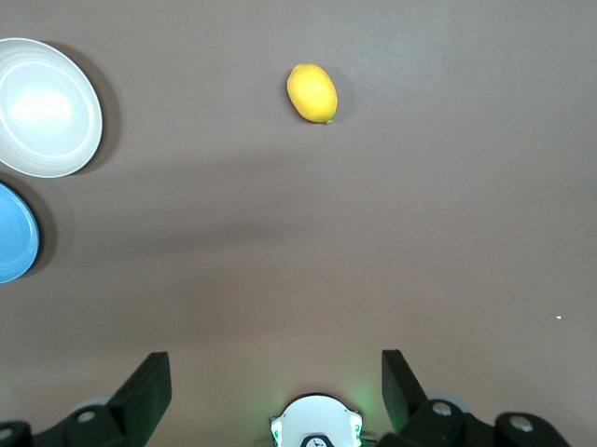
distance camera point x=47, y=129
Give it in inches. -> 22.3 inches
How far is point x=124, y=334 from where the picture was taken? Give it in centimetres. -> 69.6 centimetres
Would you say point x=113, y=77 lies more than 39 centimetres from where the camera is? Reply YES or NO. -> YES
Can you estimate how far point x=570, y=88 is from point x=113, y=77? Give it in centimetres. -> 70.3 centimetres
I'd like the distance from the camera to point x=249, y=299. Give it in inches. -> 26.4 inches
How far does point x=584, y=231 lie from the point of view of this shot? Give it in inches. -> 24.7 inches
